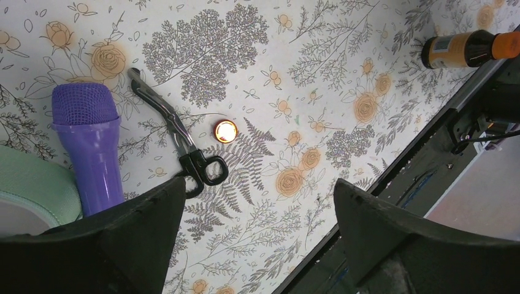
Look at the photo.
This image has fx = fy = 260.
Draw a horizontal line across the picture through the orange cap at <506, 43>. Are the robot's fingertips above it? no
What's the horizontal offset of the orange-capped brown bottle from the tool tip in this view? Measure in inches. 10.0 in right
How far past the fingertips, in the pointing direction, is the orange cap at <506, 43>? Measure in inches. about 7.9 in
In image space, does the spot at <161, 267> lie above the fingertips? no
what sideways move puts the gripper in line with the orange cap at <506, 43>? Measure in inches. 11.0 in right
